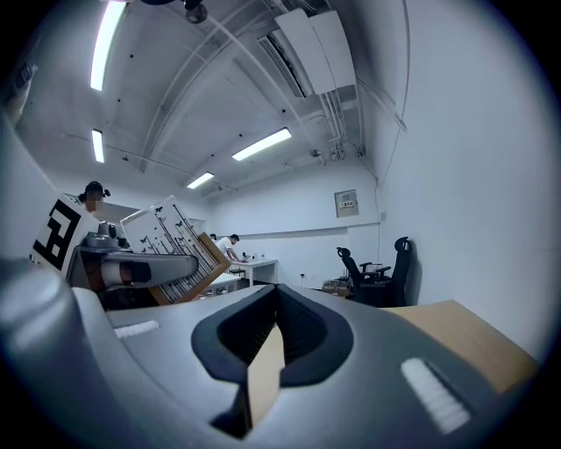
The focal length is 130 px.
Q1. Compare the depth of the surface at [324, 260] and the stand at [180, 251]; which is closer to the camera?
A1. When the surface at [324, 260] and the stand at [180, 251] are compared by distance to the camera, the closer is the stand at [180, 251].

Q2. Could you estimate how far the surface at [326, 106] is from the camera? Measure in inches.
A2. Measured from the camera, the surface at [326, 106] is 59.1 inches away.

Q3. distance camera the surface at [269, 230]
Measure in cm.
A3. The camera sees the surface at [269, 230] at a depth of 343.0 centimetres.

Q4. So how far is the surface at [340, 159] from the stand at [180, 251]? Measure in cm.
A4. As the crow flies, the surface at [340, 159] to the stand at [180, 251] is 320.5 centimetres.

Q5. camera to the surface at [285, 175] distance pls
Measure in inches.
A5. From the lens, the surface at [285, 175] is about 131.7 inches away.

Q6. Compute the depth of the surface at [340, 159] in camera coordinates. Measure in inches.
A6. The range from the camera to the surface at [340, 159] is 103.0 inches.

